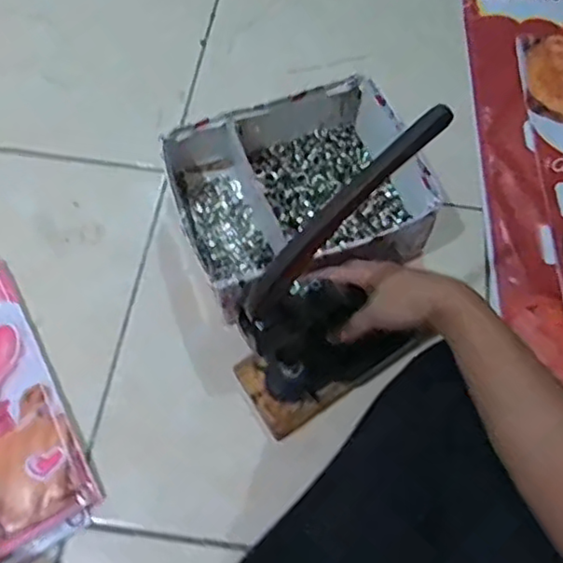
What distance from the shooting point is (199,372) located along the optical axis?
715 mm

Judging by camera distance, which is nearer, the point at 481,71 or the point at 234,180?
the point at 234,180

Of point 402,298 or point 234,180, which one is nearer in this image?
point 402,298

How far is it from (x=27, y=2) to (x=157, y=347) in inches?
23.38

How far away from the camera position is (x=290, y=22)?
36.13 inches

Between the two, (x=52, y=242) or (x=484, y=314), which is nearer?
(x=484, y=314)

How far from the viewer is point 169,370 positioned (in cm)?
71.3

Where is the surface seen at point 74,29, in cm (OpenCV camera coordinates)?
(-30.3, -36.8, 91.7)

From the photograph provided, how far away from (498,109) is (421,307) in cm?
43.3

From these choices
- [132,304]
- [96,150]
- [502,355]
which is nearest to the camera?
[502,355]

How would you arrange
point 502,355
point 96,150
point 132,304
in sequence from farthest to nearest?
1. point 96,150
2. point 132,304
3. point 502,355

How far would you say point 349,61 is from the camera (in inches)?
35.28

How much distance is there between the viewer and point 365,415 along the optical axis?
67.5cm

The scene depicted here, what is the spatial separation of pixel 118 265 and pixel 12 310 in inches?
4.73

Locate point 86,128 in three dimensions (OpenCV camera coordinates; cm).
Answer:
(-26.3, -20.8, 86.4)

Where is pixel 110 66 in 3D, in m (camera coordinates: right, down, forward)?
(-0.241, -0.304, 0.891)

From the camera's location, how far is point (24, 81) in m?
0.892

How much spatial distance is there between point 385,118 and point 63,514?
0.529 meters

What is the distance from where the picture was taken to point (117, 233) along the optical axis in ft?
2.534

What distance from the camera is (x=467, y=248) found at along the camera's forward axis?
2.496 ft

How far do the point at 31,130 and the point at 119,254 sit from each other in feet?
0.814

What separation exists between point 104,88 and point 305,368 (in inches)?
19.65

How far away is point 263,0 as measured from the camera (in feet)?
3.010
